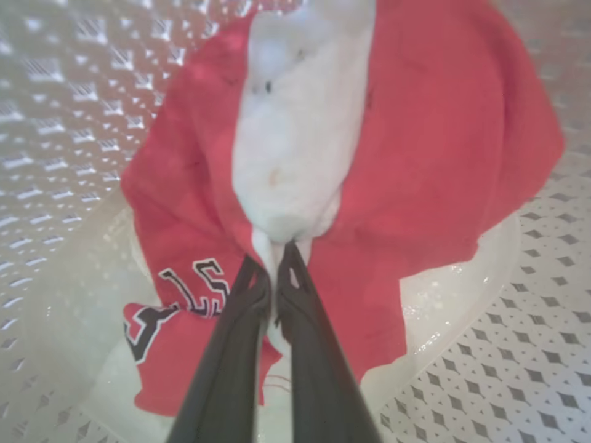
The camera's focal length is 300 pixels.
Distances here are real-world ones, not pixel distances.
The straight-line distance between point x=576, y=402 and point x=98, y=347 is 23.4 centimeters.
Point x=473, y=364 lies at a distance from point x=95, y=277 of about 20.9 centimeters.
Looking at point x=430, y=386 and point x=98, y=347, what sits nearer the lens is point x=98, y=347.
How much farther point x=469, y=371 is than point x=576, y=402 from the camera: 3.9 centimeters.
